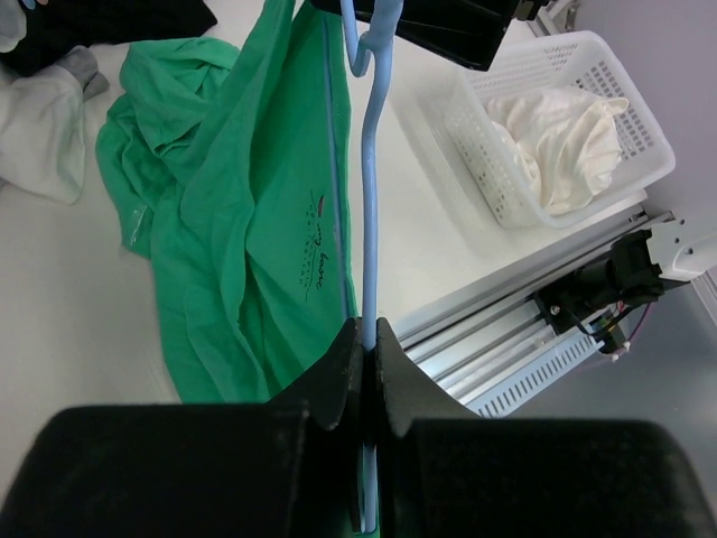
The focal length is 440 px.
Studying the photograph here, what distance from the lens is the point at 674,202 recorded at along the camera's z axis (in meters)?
0.797

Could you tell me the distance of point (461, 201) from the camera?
2.070ft

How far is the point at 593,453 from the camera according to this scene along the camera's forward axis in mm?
31

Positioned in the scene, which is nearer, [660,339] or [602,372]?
[602,372]

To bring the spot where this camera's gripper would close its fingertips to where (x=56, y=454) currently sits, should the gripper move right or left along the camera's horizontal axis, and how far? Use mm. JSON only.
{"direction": "left", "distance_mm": 24}

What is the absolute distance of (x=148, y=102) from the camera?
1.353 feet

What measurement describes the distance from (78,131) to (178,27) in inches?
7.23

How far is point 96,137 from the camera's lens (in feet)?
1.491

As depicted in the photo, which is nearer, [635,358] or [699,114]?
[635,358]

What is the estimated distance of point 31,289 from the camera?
400 mm

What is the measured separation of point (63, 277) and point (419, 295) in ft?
1.266

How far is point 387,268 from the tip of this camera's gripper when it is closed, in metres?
0.404

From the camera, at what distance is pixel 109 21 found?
0.482 meters

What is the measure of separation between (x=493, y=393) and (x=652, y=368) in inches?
12.28

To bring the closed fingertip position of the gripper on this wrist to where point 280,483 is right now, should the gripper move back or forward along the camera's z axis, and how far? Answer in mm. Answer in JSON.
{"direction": "back", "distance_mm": 117}

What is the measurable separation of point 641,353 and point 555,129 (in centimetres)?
37.5

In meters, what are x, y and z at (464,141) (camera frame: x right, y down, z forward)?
(0.144, -0.184, 0.628)

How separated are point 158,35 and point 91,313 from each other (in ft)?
1.107

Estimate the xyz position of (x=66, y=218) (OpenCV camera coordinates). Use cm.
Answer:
(-29.5, -5.1, 42.8)

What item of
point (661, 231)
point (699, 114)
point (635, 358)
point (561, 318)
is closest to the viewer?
point (661, 231)

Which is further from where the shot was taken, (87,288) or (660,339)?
(660,339)

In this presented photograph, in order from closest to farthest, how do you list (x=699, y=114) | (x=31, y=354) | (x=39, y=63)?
(x=31, y=354), (x=39, y=63), (x=699, y=114)

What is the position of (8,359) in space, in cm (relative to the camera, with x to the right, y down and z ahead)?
(-31.1, 7.8, 37.8)

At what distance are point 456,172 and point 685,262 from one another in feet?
1.007

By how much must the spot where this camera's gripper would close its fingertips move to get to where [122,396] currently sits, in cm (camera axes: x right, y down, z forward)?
(-22.5, 9.8, 25.3)

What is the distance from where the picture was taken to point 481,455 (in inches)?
1.23

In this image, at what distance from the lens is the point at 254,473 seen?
0.031m
